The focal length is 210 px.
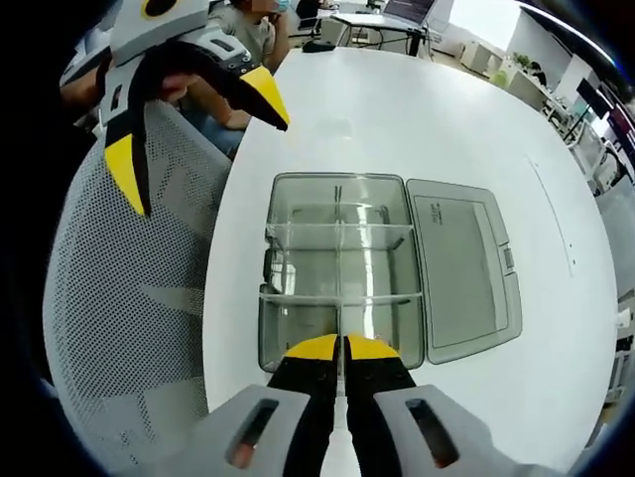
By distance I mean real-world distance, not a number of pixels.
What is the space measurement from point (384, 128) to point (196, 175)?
265mm

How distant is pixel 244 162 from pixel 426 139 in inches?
10.40

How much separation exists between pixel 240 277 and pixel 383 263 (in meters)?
0.139

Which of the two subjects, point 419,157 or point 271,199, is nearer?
point 271,199

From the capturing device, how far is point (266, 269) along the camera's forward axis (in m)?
0.148

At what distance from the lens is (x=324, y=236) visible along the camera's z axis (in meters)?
0.172

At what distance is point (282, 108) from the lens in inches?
4.10

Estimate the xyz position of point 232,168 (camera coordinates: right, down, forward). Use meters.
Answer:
(-0.133, -0.097, 0.239)

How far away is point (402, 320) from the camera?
6.72 inches

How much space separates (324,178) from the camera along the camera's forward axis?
0.595ft

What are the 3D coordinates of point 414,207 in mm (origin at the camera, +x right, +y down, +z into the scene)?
(73, -32, 181)

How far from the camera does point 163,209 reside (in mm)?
164

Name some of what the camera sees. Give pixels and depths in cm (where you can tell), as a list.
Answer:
- white table (397, 109): 30.0 cm
- clear plastic compartment box (268, 268)
- thin clear divider (344, 323)
- grey mesh chair (119, 298)

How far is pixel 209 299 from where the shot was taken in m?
0.177

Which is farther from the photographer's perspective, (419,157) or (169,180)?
(419,157)

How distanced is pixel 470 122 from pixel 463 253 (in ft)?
1.081

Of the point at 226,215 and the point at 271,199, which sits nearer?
the point at 271,199

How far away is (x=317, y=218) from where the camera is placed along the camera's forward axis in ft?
0.700
